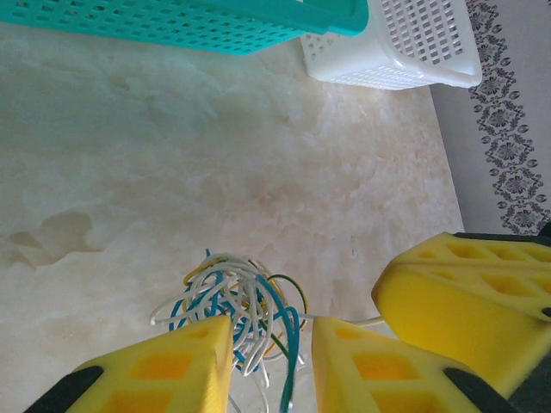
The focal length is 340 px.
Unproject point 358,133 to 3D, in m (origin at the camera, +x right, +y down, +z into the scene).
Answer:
(0.107, -0.091, 0.408)

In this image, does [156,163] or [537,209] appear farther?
[537,209]

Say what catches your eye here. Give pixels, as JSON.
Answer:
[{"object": "cables", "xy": [233, 297]}]

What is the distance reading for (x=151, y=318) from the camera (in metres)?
0.21

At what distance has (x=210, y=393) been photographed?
66 mm

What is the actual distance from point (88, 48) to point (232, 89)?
11.2 centimetres

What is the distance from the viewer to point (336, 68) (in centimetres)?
33.1

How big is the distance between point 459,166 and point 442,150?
9.8 cm

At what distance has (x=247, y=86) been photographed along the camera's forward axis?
0.30m

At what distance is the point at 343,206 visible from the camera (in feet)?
1.19

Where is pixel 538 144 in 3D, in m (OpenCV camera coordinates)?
(0.440, -0.107, 0.548)

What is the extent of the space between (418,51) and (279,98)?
0.26 m

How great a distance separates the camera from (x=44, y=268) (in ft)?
0.59

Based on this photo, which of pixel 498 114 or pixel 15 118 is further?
pixel 498 114

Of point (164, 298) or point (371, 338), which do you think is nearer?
point (371, 338)

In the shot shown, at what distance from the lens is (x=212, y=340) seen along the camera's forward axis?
0.08m

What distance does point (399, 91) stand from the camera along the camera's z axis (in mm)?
505

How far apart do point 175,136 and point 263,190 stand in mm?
87
